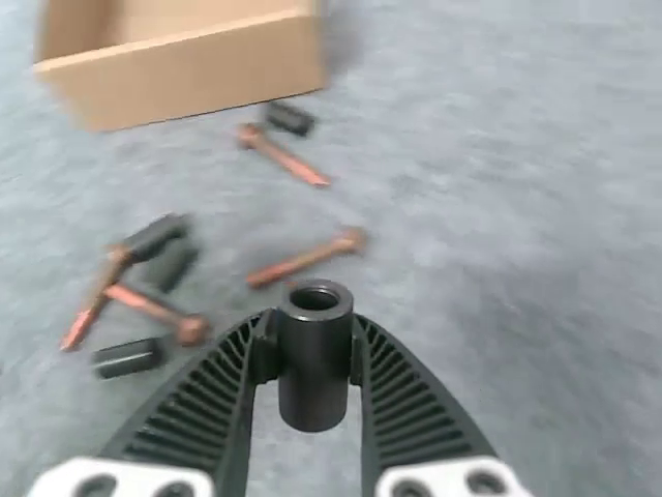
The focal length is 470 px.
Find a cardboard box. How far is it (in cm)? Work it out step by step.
Position in the image: (129, 62)
Edges: (35, 64), (323, 64)
Apparent size = 323 - 35 = 288 px
Real size ≈ 19.1 cm
Distance = focal length * real size / apparent size = 470 * 19.1 / 288 = 31.2 cm
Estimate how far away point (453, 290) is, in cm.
27.4
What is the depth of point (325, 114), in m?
0.345
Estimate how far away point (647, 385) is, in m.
0.240
